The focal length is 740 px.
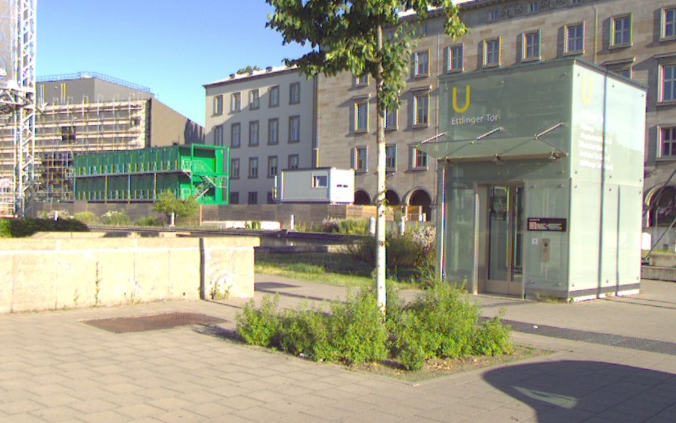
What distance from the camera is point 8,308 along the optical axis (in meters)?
8.95

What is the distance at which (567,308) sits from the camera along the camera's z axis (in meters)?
12.4

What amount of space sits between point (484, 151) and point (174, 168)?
61936 mm

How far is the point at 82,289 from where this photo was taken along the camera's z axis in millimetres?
9745

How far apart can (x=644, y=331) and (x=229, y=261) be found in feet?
19.3

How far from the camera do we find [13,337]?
736 centimetres

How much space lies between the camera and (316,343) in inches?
289

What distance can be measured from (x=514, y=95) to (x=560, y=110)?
3.20ft

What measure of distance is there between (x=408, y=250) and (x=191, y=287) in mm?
9776

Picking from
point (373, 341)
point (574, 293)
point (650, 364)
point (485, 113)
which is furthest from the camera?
point (485, 113)

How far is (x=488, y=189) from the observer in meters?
15.3

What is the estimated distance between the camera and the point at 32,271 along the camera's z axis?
919 centimetres

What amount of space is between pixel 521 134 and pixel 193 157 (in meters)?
62.7

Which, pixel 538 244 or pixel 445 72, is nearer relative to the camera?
pixel 538 244

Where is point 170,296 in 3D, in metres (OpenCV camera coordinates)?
(-2.51, 1.22, 10.86)

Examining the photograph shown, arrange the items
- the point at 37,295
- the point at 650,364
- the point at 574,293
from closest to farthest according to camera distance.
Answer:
the point at 650,364
the point at 37,295
the point at 574,293

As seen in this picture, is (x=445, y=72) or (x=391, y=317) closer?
(x=391, y=317)

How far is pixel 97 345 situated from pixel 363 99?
227 feet

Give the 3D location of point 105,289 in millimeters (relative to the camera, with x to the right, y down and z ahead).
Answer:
(-3232, 1034, 10000)

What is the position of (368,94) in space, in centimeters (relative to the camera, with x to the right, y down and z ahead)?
(279, -1104, 7459)

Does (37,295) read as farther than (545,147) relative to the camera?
No

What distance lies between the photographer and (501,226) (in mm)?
15916

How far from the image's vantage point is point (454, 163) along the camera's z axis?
1547 cm
